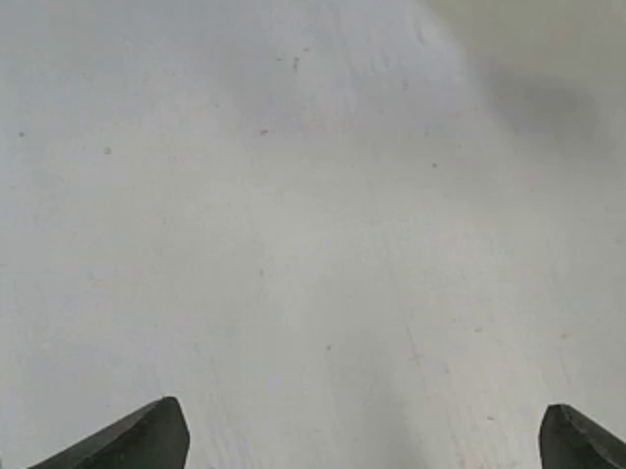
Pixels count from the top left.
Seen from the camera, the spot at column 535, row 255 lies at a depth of 11.8 in.
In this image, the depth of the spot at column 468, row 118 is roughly 12.7 in.
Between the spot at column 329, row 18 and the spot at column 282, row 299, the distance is 5.0 in.
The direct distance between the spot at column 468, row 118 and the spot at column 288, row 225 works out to 3.4 in.
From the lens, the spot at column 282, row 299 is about 12.0 in away.
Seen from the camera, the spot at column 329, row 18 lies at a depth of 13.6 in.
